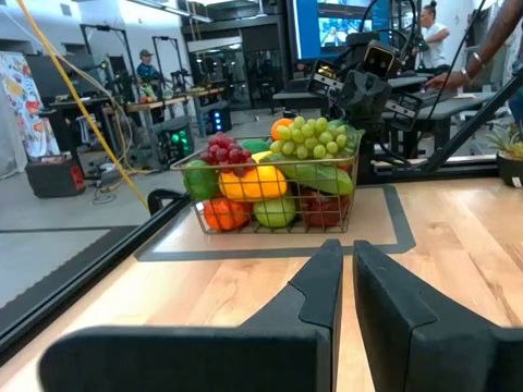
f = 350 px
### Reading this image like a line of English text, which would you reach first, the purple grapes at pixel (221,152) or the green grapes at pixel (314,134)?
the purple grapes

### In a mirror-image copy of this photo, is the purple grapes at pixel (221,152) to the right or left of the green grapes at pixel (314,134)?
right

